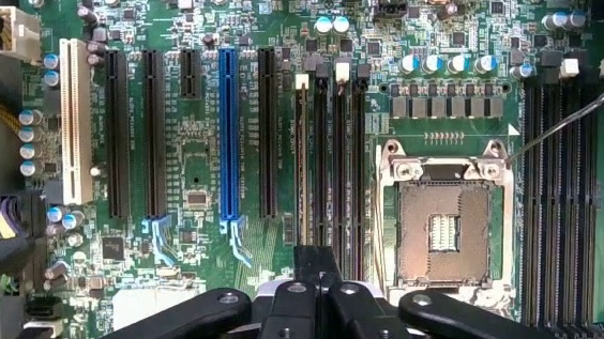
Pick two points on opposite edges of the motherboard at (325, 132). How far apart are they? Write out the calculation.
True size ≈ 31.5 cm
Endpoints: (23, 146), (603, 121)
Apparent size = √((603 − 23)² + (146 − 121)²) = 581 px
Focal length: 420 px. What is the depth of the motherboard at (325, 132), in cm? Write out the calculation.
Distance = focal length × true size / apparent size = 420 × 31.5 / 581 = 22.8 cm
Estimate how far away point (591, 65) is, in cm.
22.5
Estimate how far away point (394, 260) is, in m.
0.230
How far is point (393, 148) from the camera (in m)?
0.231
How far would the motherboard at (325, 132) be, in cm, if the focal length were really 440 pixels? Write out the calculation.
Distance = focal length × true size / apparent size = 440 × 31.5 / 581 = 23.9 cm
